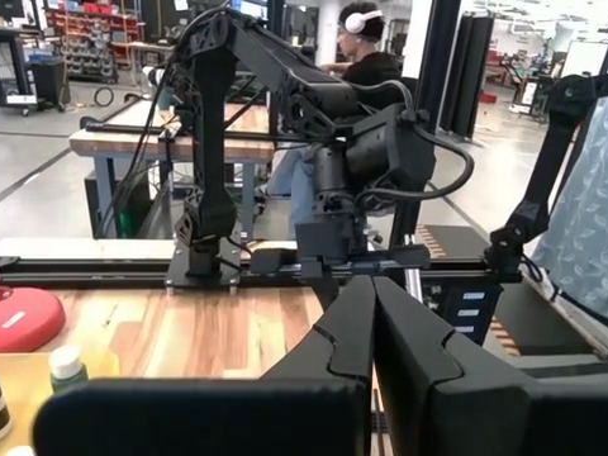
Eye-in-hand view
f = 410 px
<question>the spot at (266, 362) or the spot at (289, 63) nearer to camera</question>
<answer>The spot at (289, 63) is the nearer one.</answer>
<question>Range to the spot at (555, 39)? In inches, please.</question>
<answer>Its depth is about 185 inches.</answer>
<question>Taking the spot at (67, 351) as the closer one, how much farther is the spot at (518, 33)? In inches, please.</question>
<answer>The gap is 175 inches.</answer>
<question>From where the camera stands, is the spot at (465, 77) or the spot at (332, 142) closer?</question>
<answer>Pretty sure it's the spot at (332, 142).</answer>
